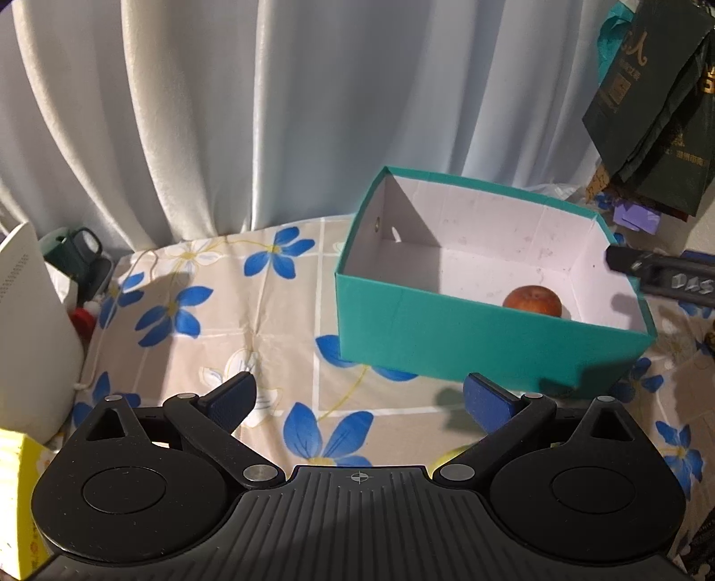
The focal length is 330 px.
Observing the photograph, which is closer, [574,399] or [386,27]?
[574,399]

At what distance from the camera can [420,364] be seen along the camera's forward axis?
0.29 m

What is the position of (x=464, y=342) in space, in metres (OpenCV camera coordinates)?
(0.084, 0.037, 0.251)

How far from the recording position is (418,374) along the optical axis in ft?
0.99

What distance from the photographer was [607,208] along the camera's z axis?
56.5cm

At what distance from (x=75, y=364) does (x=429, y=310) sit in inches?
15.48

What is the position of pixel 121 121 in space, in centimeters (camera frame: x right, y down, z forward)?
(-30.2, -22.2, 30.3)

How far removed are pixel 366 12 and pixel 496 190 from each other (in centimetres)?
27.3

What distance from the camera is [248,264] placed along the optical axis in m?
0.41

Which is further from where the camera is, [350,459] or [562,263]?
[562,263]

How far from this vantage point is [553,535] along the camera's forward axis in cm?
3.8

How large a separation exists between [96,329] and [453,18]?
0.62 meters

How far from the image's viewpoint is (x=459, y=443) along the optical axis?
0.26m

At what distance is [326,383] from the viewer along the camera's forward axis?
0.980 feet

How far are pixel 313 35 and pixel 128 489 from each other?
41.3 centimetres

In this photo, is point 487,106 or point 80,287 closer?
point 80,287

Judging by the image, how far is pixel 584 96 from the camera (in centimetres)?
41.6
